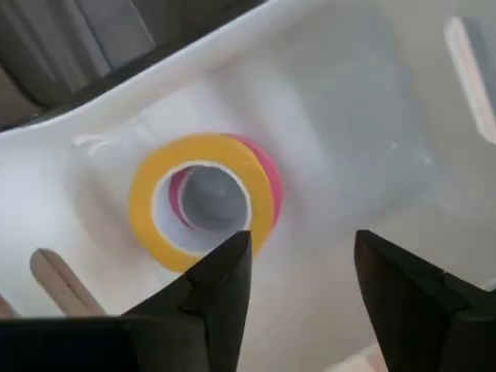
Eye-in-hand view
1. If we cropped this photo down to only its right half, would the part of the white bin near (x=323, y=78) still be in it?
yes
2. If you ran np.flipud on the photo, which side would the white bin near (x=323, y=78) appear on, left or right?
right
